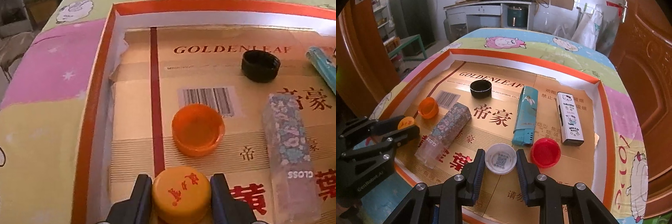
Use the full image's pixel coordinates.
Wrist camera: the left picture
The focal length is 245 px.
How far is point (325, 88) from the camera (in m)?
0.18
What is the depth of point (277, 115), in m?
0.14
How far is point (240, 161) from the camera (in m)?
0.14
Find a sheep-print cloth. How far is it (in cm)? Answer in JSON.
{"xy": [41, 63], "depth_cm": 20.3}
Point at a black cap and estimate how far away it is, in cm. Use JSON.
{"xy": [259, 66], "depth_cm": 16.9}
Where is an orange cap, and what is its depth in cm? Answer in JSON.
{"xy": [197, 133], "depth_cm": 13.6}
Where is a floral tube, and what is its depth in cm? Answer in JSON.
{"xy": [291, 158], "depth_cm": 11.8}
